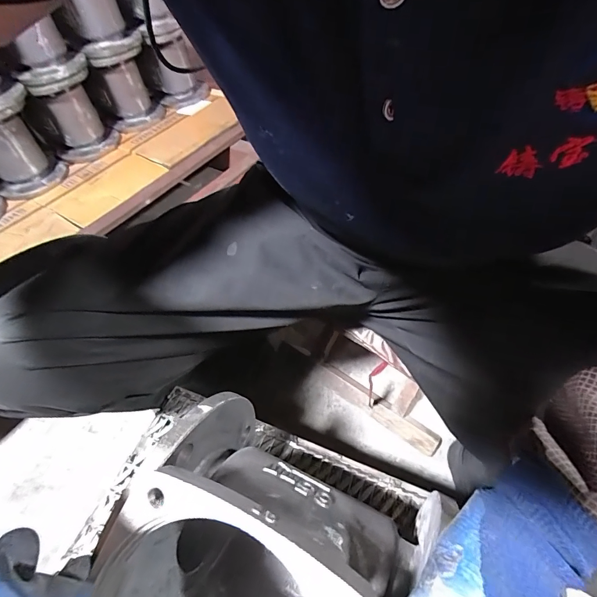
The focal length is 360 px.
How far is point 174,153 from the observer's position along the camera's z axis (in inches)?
40.29

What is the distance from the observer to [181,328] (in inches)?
13.21

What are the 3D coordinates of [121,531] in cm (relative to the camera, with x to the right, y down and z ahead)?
(-10.0, 13.2, 20.6)

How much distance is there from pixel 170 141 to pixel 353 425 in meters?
0.934

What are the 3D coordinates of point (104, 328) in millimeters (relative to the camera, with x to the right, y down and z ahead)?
(-165, 26, 310)

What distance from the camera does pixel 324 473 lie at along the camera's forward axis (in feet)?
1.289

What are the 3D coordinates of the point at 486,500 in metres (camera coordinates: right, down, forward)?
(0.104, 0.112, 0.201)

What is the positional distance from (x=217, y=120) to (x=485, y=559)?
3.904 feet

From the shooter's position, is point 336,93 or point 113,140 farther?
point 113,140

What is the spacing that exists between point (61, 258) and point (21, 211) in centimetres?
78.4

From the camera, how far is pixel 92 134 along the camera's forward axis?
101.1 centimetres

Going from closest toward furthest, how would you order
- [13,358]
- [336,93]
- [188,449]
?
1. [336,93]
2. [188,449]
3. [13,358]

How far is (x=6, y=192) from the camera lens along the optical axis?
927mm

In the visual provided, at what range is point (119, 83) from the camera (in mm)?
1023

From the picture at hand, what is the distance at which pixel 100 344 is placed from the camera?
310 millimetres

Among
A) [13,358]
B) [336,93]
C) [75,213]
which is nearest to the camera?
[336,93]

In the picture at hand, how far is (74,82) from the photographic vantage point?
894 mm

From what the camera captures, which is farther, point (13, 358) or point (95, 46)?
point (95, 46)

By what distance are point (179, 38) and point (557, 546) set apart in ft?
4.494

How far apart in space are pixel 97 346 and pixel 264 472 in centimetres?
17.5

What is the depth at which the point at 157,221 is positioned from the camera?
0.368m

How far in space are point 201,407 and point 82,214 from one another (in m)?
0.803

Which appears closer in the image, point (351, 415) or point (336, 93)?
point (336, 93)
